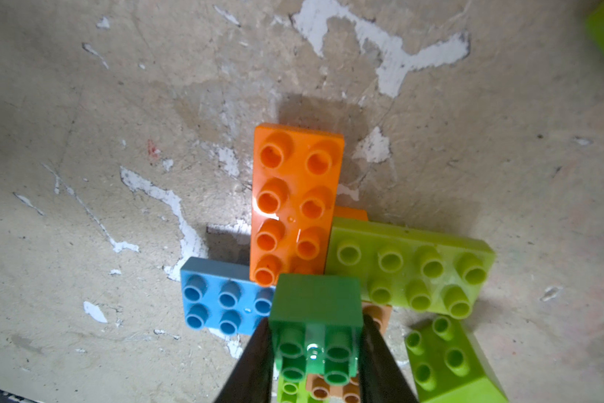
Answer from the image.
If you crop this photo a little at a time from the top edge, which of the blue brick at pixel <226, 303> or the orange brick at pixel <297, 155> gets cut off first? the orange brick
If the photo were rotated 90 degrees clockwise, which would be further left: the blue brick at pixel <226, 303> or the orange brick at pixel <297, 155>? the blue brick
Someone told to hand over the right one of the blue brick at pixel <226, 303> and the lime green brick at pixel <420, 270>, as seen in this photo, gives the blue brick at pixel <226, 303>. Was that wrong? yes
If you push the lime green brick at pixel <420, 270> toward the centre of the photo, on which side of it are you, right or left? right
